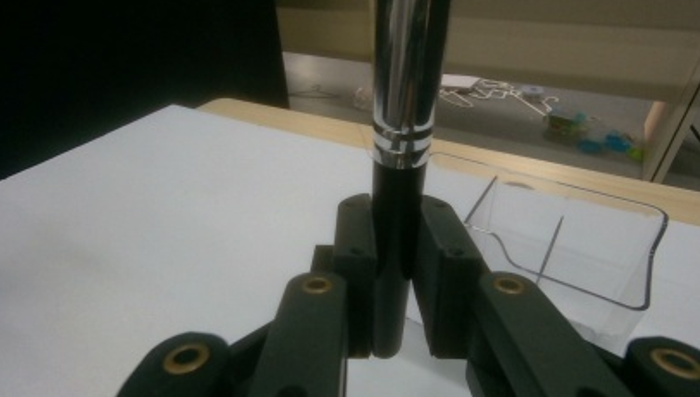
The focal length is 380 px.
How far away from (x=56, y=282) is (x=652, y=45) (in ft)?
5.394

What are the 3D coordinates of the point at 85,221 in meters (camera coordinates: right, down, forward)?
(-0.270, 0.024, 0.385)

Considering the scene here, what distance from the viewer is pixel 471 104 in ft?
6.990

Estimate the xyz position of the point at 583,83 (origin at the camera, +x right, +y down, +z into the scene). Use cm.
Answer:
(87.7, -43.1, 138.1)

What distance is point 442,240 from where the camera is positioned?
6.8 cm

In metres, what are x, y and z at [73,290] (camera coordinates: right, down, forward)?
(-0.227, 0.076, 0.309)

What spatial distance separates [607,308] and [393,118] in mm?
159

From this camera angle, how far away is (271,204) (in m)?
0.384

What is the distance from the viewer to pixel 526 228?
227 mm

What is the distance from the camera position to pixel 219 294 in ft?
0.963

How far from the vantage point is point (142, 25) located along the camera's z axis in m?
1.056

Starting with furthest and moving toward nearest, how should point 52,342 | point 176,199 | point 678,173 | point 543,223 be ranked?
point 678,173
point 176,199
point 52,342
point 543,223

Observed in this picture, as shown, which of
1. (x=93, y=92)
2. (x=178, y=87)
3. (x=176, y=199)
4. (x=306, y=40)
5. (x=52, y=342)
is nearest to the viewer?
(x=52, y=342)

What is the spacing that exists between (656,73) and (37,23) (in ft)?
5.799

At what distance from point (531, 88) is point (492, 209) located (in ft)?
7.698

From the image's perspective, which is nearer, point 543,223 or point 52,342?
point 543,223

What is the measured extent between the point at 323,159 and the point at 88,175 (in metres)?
0.287

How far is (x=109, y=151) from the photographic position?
509 millimetres

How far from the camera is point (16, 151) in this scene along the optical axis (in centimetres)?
79.7

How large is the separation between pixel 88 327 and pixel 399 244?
0.297 metres

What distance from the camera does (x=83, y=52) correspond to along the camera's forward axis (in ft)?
2.964

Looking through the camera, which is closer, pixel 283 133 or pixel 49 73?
pixel 283 133

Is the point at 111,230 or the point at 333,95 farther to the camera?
the point at 333,95
